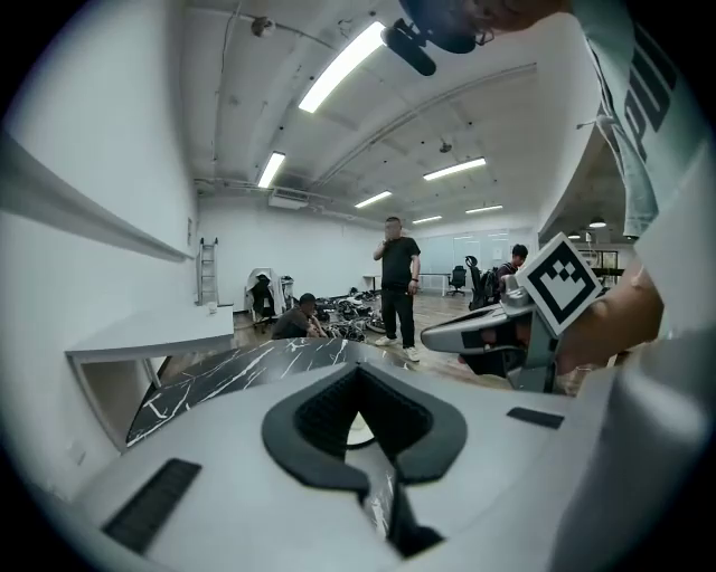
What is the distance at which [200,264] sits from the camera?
10.264ft

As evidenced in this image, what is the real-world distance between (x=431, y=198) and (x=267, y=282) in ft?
18.472

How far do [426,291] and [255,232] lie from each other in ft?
18.613

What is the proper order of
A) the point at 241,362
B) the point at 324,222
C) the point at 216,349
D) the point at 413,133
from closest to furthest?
the point at 241,362
the point at 216,349
the point at 413,133
the point at 324,222

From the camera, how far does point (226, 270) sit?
3547mm

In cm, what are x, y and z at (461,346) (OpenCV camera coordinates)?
(10.6, 6.5, 15.0)

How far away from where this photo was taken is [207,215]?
3153 mm

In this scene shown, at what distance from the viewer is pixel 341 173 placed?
152.84 inches

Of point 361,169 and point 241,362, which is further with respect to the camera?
point 361,169

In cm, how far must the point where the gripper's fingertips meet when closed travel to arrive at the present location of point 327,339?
68.8

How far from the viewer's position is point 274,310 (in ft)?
8.349

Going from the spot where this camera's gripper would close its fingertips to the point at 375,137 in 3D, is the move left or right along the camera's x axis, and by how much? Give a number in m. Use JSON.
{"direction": "right", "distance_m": 0.315}

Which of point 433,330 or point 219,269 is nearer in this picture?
point 433,330

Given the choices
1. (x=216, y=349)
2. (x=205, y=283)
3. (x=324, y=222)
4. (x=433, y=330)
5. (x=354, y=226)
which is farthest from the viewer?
(x=354, y=226)

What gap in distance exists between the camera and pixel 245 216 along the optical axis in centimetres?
376.5

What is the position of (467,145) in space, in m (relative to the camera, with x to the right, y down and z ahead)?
(2.226, -2.802, 2.488)

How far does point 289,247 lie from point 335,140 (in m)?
3.006

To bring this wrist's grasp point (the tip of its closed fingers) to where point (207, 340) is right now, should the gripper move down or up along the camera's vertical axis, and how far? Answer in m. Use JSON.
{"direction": "down", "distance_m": 0.218}

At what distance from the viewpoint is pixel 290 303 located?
367.0 centimetres

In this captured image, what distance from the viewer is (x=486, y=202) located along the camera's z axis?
485.1 cm

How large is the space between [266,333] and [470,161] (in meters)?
4.769

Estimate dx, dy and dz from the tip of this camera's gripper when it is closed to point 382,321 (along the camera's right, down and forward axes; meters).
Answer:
(0.407, 0.591, 2.680)

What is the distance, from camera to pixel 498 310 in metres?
0.149

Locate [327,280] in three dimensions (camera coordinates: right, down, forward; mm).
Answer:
(-971, -72, 5357)

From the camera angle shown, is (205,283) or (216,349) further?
(205,283)

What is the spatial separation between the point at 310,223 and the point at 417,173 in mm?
3411

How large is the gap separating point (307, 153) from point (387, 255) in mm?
2822
